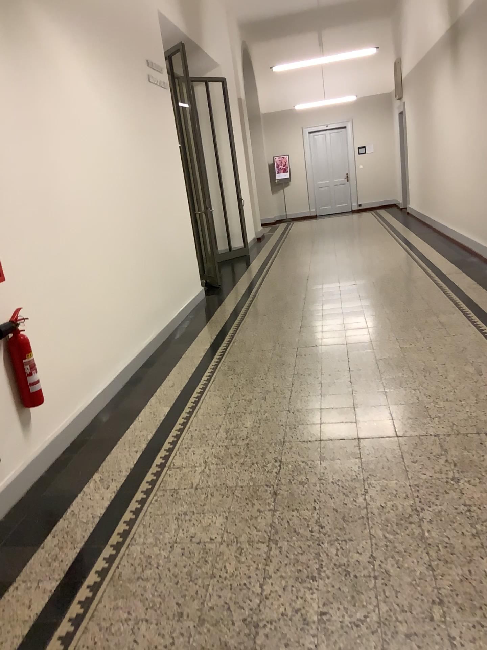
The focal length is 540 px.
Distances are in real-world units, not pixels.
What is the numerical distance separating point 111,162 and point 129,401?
6.49 ft

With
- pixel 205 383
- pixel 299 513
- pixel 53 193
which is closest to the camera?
pixel 299 513

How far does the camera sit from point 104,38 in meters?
4.58

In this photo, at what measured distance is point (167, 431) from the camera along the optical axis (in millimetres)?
3305

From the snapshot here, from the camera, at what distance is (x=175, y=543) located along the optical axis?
2246mm

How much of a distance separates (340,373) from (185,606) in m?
2.20

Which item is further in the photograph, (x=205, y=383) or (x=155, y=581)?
(x=205, y=383)

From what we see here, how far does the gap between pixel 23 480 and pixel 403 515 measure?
1900 mm

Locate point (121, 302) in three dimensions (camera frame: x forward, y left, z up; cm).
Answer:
(433, 97, 13)

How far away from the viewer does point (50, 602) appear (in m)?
2.01

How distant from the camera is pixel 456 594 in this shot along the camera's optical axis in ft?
5.88

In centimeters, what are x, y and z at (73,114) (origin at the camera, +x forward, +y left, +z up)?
(383, 120, 144)

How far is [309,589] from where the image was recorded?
1.90 m

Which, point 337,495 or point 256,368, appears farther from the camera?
point 256,368

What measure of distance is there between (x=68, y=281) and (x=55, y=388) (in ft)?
2.33

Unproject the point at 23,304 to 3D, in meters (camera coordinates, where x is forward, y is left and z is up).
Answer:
(2.98, 1.21, 0.07)

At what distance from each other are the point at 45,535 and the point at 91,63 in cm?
352

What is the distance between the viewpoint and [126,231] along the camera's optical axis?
458 cm

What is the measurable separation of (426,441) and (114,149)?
11.1 feet

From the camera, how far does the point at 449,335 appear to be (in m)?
4.22

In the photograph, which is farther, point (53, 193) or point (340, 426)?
point (53, 193)

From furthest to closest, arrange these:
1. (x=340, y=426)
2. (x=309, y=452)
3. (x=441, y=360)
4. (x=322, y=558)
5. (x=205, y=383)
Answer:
(x=205, y=383) > (x=441, y=360) > (x=340, y=426) > (x=309, y=452) > (x=322, y=558)

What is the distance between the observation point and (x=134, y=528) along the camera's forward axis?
238 centimetres
